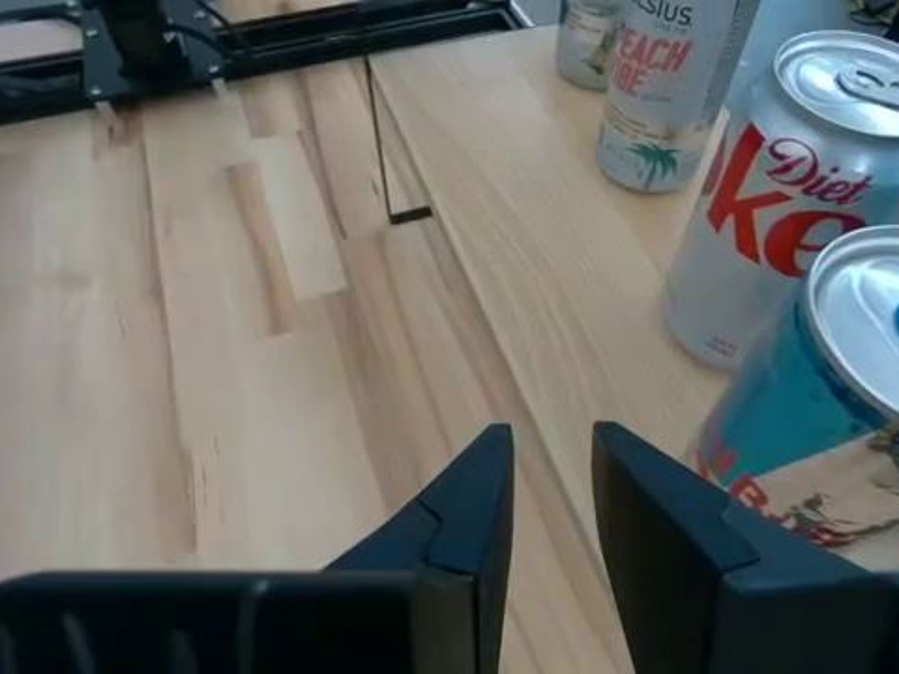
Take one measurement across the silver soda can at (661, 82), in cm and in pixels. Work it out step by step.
Real size: about 5.3 cm
Opposite edges: (613, 65), (719, 104)
Apparent size = sqrt((719 - 613)^2 + (104 - 65)^2) = 113 px
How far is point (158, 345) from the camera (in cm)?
44.1
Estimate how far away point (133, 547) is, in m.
0.360
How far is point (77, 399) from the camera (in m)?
0.414
